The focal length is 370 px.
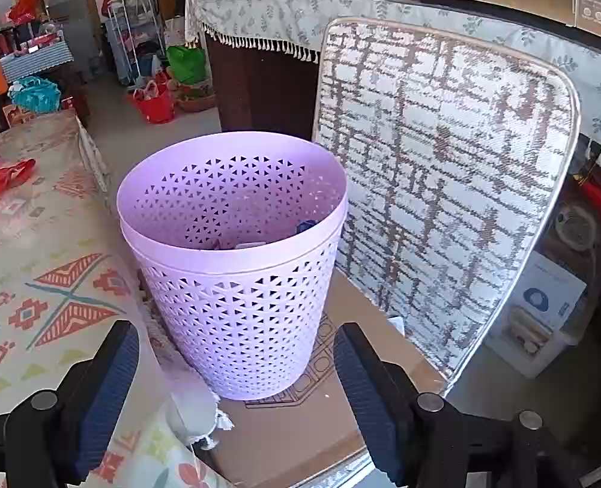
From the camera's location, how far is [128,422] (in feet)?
0.560

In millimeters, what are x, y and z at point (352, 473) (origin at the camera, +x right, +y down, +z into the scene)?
(79, 293, 407)

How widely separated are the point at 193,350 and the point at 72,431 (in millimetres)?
301

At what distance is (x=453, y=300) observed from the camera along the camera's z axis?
0.484m

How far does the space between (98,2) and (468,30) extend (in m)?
5.008

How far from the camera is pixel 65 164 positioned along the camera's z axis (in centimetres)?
42.7

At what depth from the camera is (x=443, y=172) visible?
1.469 feet

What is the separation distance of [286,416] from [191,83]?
2.972 metres

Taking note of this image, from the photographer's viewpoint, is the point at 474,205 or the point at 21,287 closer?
the point at 21,287

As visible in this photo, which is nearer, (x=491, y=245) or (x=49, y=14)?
(x=491, y=245)

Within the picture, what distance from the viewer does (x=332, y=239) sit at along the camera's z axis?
29.4 cm

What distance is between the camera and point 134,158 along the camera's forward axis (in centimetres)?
211.4

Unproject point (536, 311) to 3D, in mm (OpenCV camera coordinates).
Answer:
(606, 170, 785)

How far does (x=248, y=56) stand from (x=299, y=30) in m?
0.425

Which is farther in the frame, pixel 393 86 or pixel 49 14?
pixel 49 14

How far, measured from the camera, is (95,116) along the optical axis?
2.895 m

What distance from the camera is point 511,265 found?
1.330ft

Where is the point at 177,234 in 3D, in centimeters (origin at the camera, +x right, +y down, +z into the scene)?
(-14.4, -1.1, 41.7)

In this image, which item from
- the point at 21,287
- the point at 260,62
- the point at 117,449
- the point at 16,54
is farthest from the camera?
the point at 16,54

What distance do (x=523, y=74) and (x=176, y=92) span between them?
9.485 ft

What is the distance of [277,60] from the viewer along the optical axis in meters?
1.434

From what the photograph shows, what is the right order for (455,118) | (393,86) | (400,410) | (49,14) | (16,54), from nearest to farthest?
1. (400,410)
2. (455,118)
3. (393,86)
4. (16,54)
5. (49,14)

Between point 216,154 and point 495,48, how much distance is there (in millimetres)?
359
